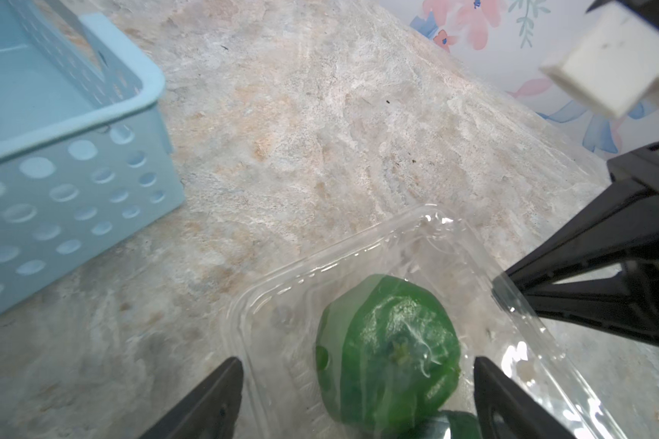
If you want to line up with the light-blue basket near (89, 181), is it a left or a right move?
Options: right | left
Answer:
left
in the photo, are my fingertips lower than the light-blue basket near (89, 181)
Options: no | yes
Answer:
yes
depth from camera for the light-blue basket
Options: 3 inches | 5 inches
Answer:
5 inches
